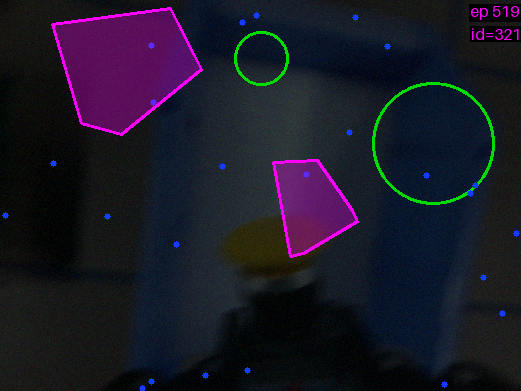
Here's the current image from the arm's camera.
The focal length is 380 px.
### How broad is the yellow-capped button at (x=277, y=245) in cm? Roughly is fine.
4 centimeters

